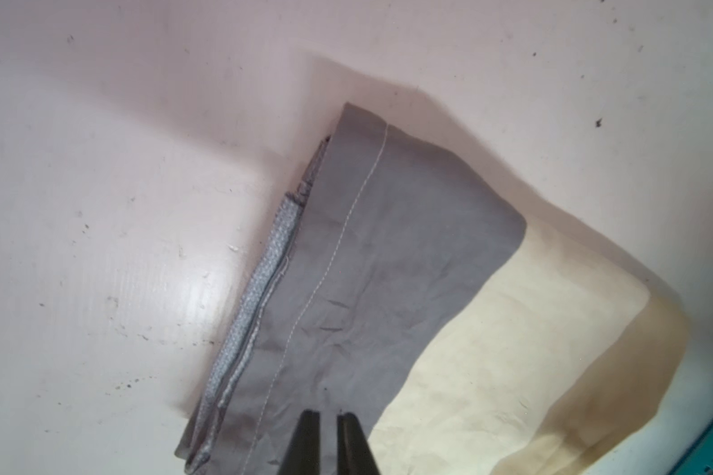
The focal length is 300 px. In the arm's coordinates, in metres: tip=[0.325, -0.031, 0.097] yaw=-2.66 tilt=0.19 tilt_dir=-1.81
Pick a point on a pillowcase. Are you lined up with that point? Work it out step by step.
Pillowcase: at (385, 299)
Going straight down, the gripper lands at: (311, 320)
Error right in the image ~ 0.038 m
Error up in the image ~ 0.010 m
Image right, in the arm's axes = (cos(yaw), sin(yaw)) = (cos(-2.66), sin(-2.66)) = (-0.886, -0.463)
Image up, in the arm's axes = (-sin(yaw), cos(yaw)) = (0.463, -0.886)
Move = error right * image right + error up * image up = 0.038 * (-0.886, -0.463) + 0.010 * (0.463, -0.886) = (-0.029, -0.026) m
Target = tip + move = (0.325, -0.031) + (-0.029, -0.026) = (0.296, -0.057) m
Distance to move = sqrt((-0.029)**2 + (-0.026)**2) = 0.039 m
Lined up (within 0.02 m)? 0.039 >= 0.02, so no
